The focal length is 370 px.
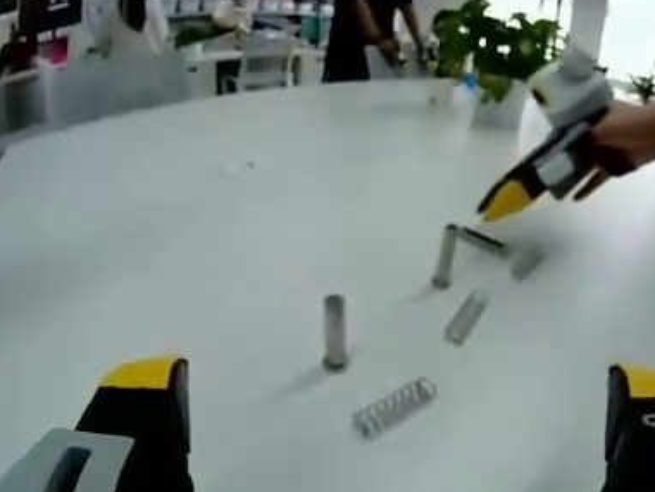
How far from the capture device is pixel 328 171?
0.516 m

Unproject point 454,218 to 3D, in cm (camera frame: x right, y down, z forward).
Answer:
(14.5, -3.1, 40.2)

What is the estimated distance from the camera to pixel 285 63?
2692 millimetres

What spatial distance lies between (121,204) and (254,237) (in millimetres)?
208

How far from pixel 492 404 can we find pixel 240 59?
2966 mm

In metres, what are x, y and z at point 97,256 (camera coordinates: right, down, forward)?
(-0.243, 0.019, 0.329)

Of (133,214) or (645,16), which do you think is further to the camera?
(645,16)

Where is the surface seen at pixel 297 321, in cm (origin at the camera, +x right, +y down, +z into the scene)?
(-2.4, 5.7, 27.0)

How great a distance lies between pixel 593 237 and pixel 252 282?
384 millimetres

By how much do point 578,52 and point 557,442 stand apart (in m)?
0.319

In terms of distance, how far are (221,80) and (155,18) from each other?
33.93 inches

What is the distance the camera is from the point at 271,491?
161mm

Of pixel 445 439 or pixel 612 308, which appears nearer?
pixel 445 439

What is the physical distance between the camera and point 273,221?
39.5 cm

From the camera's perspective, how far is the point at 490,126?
0.786 meters

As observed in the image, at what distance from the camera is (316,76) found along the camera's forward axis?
2.973 m

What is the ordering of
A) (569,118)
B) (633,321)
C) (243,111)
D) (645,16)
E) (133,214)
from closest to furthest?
(633,321)
(569,118)
(133,214)
(243,111)
(645,16)

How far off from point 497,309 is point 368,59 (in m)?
1.473

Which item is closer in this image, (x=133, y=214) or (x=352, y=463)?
(x=352, y=463)

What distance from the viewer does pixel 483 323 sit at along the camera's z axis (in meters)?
0.259

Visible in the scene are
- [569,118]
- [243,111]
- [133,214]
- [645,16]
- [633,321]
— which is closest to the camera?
[633,321]

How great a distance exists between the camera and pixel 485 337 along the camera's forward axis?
0.812 ft

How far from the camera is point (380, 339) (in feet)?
0.833
